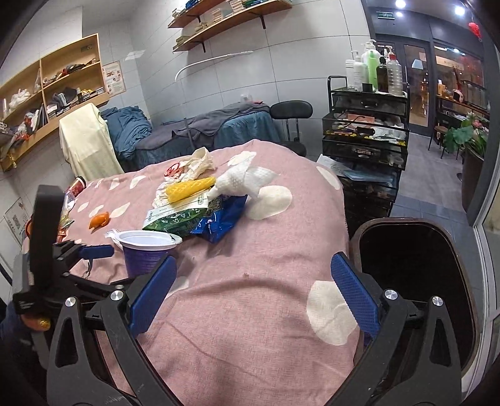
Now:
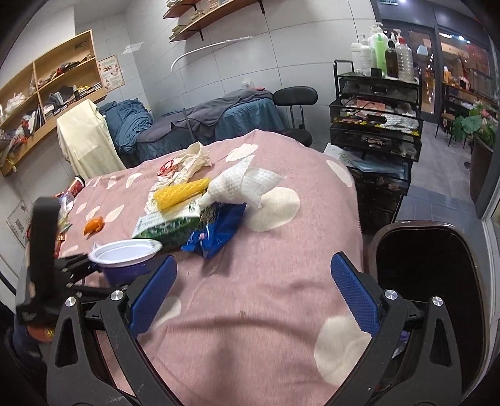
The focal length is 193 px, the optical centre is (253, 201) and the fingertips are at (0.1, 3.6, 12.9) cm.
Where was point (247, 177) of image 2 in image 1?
[248, 173]
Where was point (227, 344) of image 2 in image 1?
[232, 304]
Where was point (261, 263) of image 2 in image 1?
[259, 243]
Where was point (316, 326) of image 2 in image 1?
[306, 286]
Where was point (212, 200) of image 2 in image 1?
[219, 192]
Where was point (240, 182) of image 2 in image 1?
[242, 177]
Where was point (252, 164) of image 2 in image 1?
[252, 164]
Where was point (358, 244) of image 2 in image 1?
[344, 236]
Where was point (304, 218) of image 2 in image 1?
[295, 208]
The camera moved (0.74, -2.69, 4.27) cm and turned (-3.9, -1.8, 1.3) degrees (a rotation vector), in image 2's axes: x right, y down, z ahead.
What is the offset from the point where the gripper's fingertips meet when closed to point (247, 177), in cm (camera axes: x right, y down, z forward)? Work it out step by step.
In image 1: (248, 173)
Lens distortion: small
Without the rotation = (248, 173) rotated by (3.9, 1.8, -1.3) degrees = (253, 159)
Disparity in y = 159 - 177 = -18 px
Pixels from centre = 159 - 201 = -42 px
Depth = (focal length × move down - pixels from centre × move ahead) / disparity = (193 × (-2.69) - (-42) × 4.27) / (-18) = (-519.17 - (-179.34)) / (-18) = -339.83 / (-18) = 18.9 cm
Right of the camera = (x - centre x) × depth / focal length = (247 - 253) × 18.9 / 193 = -0.6 cm
Down from the camera = (y - centre y) × depth / focal length = (177 - 201) × 18.9 / 193 = -2.4 cm
From the fingertips = (right, down, depth) - fingertips = (-0.6, -2.4, 18.9) - (0.1, 3.6, 12.9) = (-0.7, -6.0, 6.0) cm
Would the fingertips close on that exact spot? no
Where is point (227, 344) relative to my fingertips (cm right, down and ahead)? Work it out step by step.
In image 1: (232, 304)
Lens distortion: too large to triangulate
Estimated depth ≈ 11.4 cm
Right of the camera ≈ -1.9 cm
Down from the camera ≈ 10.7 cm
From the fingertips = (right, down, depth) - fingertips = (-1.9, 10.7, 11.4) - (0.1, 3.6, 12.9) = (-2.0, 7.1, -1.5) cm
Would the fingertips close on that exact spot? no
